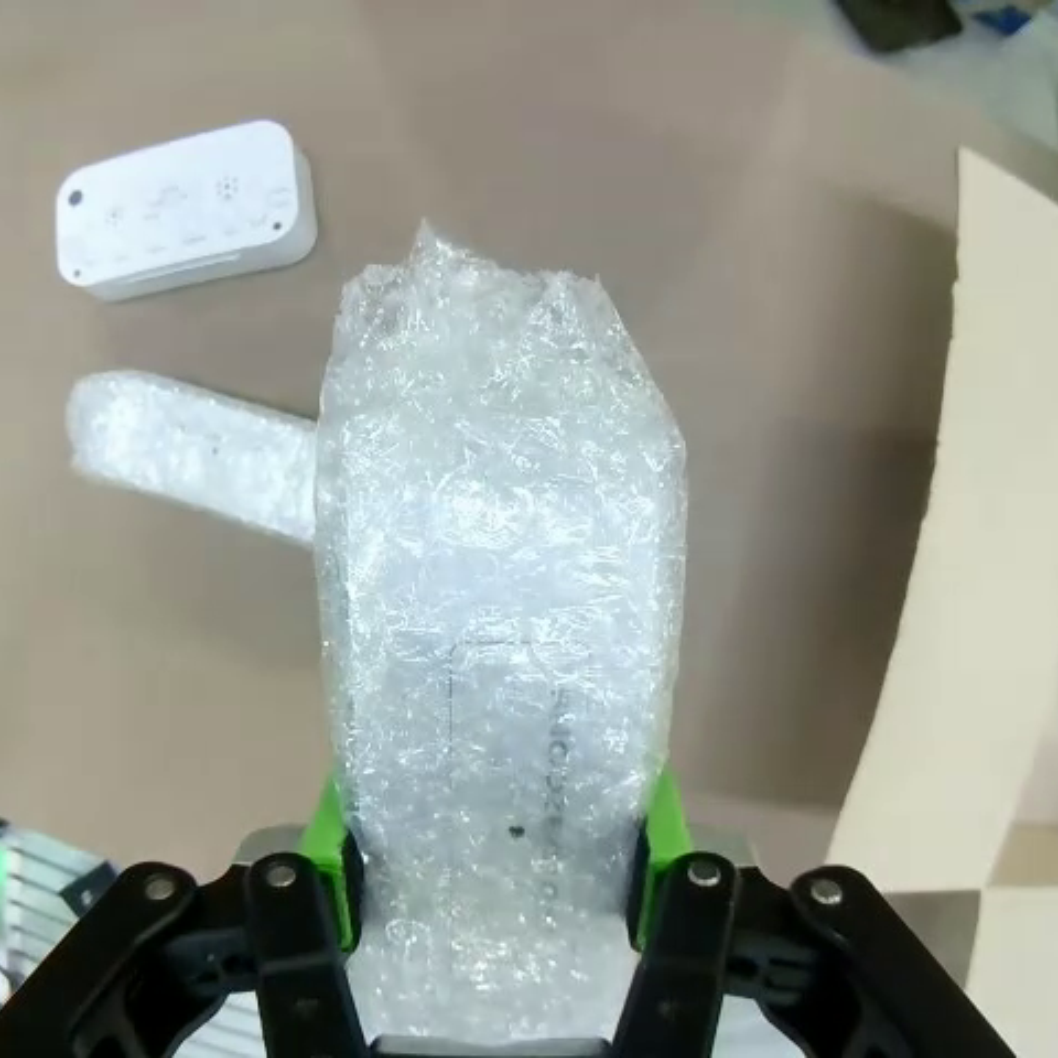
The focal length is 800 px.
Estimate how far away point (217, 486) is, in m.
0.347
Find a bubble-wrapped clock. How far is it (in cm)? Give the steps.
Location: (503, 598)
Endpoints: (322, 634), (679, 634)
Size in pixels = 679 − 322 = 357 px
Physical size ≈ 5.0 cm
Distance from the camera = focal length × physical size / size in pixels = 800 × 5.0 / 357 = 11.2 cm
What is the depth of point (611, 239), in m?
0.404
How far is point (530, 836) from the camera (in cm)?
11.5
